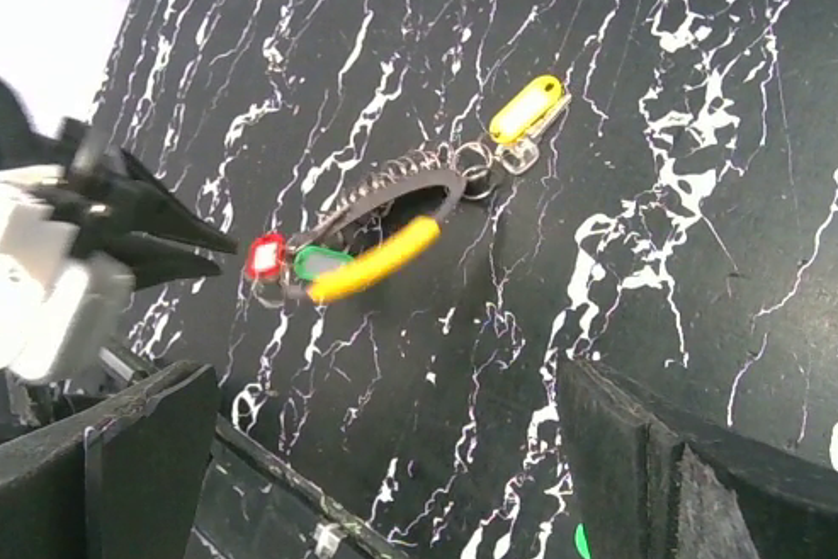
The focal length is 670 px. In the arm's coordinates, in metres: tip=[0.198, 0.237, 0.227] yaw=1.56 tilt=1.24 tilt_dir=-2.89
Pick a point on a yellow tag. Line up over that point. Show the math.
Yellow tag: pixel (531, 104)
Where the gripper would land: (650, 417)
Offset right in the picture ≈ -0.046 m
Offset up in the picture ≈ 0.178 m
Picture right, in the arm's axes = (cos(yaw), sin(yaw)) = (cos(1.56), sin(1.56)) = (0.011, 1.000)
Picture up, in the arm's axes = (-sin(yaw), cos(yaw)) = (-1.000, 0.011)
Move = offset right * picture right + offset up * picture up = -0.046 * (0.011, 1.000) + 0.178 * (-1.000, 0.011) = (-0.179, -0.044) m
New position = tip + move = (0.198, 0.237) + (-0.179, -0.044) = (0.019, 0.193) m
Length of the move = sqrt((-0.179)^2 + (-0.044)^2) = 0.184 m
Lined up already (within 0.02 m)? 0.184 >= 0.02, so no
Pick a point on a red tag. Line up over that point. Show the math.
Red tag: pixel (262, 260)
Where the gripper would land: (650, 417)
Offset right in the picture ≈ -0.211 m
Offset up in the picture ≈ 0.104 m
Picture right, in the arm's axes = (cos(yaw), sin(yaw)) = (cos(1.56), sin(1.56)) = (0.011, 1.000)
Picture up, in the arm's axes = (-sin(yaw), cos(yaw)) = (-1.000, 0.011)
Move = offset right * picture right + offset up * picture up = -0.211 * (0.011, 1.000) + 0.104 * (-1.000, 0.011) = (-0.106, -0.210) m
New position = tip + move = (0.198, 0.237) + (-0.106, -0.210) = (0.092, 0.027) m
Length of the move = sqrt((-0.106)^2 + (-0.210)^2) = 0.235 m
Lined up already (within 0.02 m)? 0.235 >= 0.02, so no
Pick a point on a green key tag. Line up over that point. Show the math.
Green key tag: pixel (317, 260)
Where the gripper would land: (650, 417)
Offset right in the picture ≈ -0.178 m
Offset up in the picture ≈ 0.101 m
Picture right, in the arm's axes = (cos(yaw), sin(yaw)) = (cos(1.56), sin(1.56)) = (0.011, 1.000)
Picture up, in the arm's axes = (-sin(yaw), cos(yaw)) = (-1.000, 0.011)
Move = offset right * picture right + offset up * picture up = -0.178 * (0.011, 1.000) + 0.101 * (-1.000, 0.011) = (-0.103, -0.177) m
New position = tip + move = (0.198, 0.237) + (-0.103, -0.177) = (0.095, 0.060) m
Length of the move = sqrt((-0.103)^2 + (-0.177)^2) = 0.205 m
Lined up already (within 0.02 m)? 0.205 >= 0.02, so no
